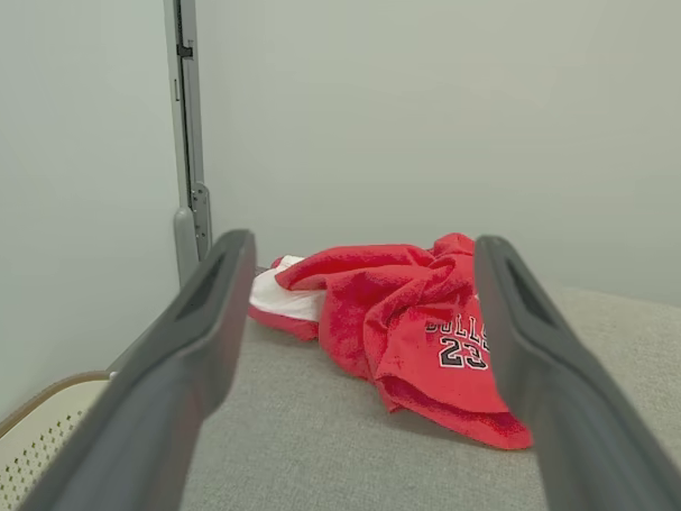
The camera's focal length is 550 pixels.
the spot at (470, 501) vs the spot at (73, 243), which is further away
The more distant is the spot at (73, 243).
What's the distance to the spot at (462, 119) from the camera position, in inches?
That's 33.6 inches.
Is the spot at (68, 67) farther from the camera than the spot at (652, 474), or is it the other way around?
Probably the spot at (68, 67).
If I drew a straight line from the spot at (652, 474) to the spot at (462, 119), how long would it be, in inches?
Roughly 33.2 inches in a straight line.
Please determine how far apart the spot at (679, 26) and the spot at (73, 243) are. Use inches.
Around 33.8 inches, point to point.
